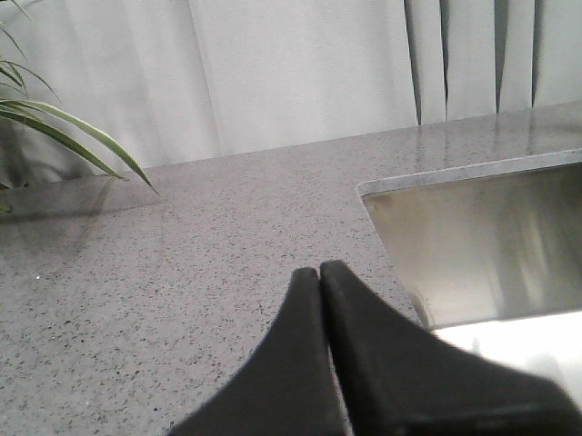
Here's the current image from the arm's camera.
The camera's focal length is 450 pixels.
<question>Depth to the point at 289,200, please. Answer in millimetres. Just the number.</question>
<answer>463</answer>
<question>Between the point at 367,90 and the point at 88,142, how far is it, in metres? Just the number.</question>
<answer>0.389</answer>
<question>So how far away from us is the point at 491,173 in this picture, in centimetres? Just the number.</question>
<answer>46.9</answer>
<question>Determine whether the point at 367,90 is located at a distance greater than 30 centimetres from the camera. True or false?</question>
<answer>True.</answer>
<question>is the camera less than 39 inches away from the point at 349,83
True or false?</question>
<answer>True.</answer>
